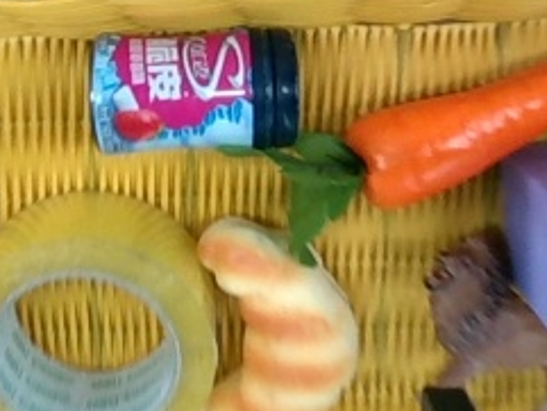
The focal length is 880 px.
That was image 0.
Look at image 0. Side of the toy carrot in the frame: right.
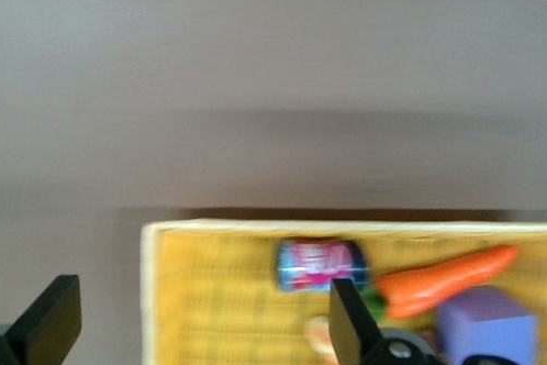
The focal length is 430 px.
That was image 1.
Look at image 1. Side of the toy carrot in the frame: right.
